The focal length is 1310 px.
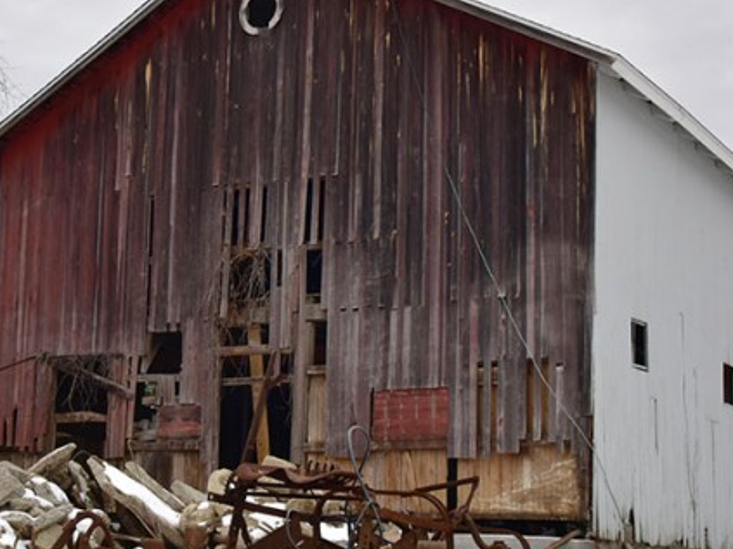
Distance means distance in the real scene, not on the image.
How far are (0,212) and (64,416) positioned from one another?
3399mm

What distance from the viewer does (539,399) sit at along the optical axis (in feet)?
46.7

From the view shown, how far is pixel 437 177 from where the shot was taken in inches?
597

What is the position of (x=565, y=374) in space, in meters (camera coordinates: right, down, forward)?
(2.08, 1.07, 14.14)

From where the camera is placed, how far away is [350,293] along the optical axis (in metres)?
15.3

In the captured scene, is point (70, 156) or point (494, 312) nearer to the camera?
point (494, 312)

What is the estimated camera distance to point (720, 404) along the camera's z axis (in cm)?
1753

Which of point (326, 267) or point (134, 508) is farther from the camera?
point (326, 267)

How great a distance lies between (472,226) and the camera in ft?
48.8

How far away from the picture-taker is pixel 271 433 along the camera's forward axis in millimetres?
17055

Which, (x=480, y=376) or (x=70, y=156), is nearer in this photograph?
(x=480, y=376)

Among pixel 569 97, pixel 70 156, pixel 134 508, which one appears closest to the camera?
pixel 134 508

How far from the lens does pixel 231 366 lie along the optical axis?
16.3 metres

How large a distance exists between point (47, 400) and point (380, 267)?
5066mm

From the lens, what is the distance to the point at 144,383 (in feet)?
54.8

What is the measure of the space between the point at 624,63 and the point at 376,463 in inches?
201

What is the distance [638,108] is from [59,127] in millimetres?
7561

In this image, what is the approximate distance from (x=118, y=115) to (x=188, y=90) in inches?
44.3

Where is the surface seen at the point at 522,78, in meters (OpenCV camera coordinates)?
(1.69, -2.14, 15.00)

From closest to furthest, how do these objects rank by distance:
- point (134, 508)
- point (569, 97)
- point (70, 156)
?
point (134, 508) < point (569, 97) < point (70, 156)

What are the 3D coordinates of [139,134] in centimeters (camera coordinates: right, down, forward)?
(-296, -184, 1711)

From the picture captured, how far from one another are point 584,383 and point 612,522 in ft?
4.93

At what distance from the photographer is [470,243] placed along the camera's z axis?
14872mm
